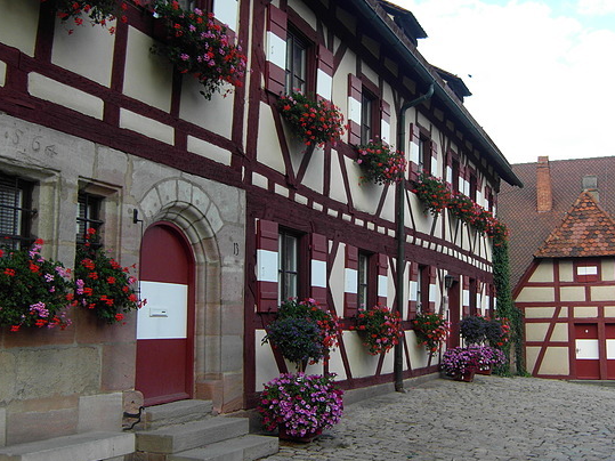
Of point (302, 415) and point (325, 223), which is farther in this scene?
point (325, 223)

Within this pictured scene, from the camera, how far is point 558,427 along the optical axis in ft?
31.6

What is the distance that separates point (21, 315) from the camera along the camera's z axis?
16.6 feet

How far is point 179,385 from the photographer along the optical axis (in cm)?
741

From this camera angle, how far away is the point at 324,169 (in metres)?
10.3

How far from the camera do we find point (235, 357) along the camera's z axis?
7870mm

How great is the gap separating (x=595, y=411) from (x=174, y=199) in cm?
785

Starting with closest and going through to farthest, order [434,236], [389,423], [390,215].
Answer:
1. [389,423]
2. [390,215]
3. [434,236]

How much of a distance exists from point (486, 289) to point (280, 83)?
12098 mm

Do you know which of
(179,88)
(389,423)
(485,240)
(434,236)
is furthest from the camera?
(485,240)

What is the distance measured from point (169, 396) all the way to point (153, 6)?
11.3 feet

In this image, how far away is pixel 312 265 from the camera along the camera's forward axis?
9667 millimetres

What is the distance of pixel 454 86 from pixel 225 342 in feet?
38.7

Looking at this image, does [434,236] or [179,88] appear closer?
[179,88]

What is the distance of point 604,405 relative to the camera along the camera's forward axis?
42.1ft

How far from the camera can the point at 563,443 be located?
8.41 metres

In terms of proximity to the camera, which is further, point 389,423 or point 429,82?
point 429,82

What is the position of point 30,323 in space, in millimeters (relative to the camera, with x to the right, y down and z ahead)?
(-1769, 594, 5103)

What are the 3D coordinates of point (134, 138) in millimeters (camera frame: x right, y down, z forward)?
(-1431, -759, 6574)

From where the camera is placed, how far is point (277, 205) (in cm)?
895

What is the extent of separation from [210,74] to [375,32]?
192 inches

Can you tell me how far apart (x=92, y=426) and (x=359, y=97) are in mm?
6893

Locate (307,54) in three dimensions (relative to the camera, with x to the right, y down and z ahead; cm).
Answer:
(0, -226, 1012)
